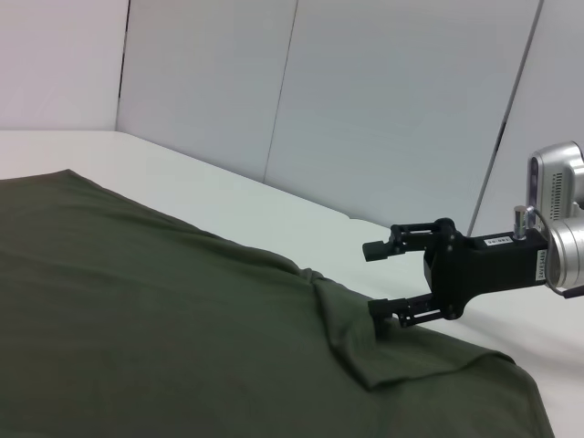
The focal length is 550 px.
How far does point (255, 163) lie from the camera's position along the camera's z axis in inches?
40.30

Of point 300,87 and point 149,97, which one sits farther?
point 149,97

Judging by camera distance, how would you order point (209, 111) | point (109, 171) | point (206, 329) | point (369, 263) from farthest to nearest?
1. point (209, 111)
2. point (109, 171)
3. point (369, 263)
4. point (206, 329)

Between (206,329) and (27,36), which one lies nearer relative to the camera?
(206,329)

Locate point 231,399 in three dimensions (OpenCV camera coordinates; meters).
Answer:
(-0.038, 0.123, 0.388)

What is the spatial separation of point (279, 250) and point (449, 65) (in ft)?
1.27

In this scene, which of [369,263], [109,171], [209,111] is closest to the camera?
[369,263]

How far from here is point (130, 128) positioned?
45.40 inches

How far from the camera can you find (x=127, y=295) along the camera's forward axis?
503mm

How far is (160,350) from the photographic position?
1.402 ft

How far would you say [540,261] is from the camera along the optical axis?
1.581ft

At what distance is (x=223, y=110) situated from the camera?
40.86 inches

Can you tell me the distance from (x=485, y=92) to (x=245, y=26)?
0.43 metres

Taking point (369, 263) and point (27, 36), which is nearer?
point (369, 263)

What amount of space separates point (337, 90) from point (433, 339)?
51.2 cm

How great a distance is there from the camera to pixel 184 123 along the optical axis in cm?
108.7

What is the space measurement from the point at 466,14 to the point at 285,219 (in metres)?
0.39

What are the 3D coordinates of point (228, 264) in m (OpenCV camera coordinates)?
(-0.064, 0.047, 0.621)

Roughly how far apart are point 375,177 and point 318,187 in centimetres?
10.8

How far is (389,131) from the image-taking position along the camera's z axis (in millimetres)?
888

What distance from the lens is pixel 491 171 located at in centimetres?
82.3

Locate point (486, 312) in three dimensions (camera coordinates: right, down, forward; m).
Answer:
(0.231, 0.104, 0.644)

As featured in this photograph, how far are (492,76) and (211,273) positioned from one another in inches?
19.80
